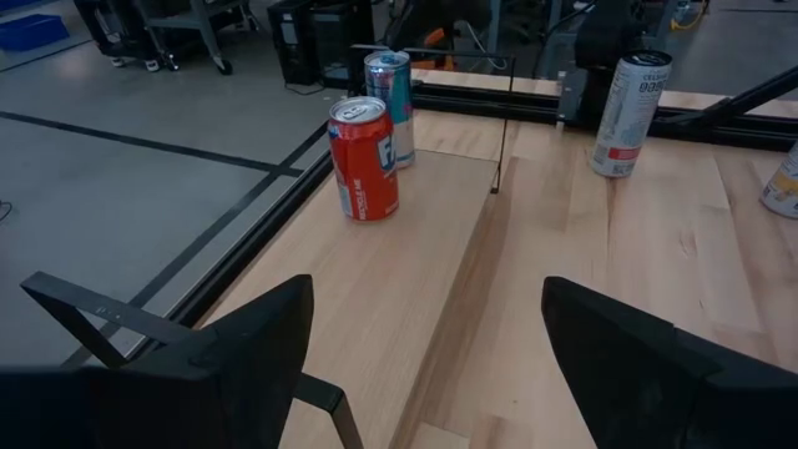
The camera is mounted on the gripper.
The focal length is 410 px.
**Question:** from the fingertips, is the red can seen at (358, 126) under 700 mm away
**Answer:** yes

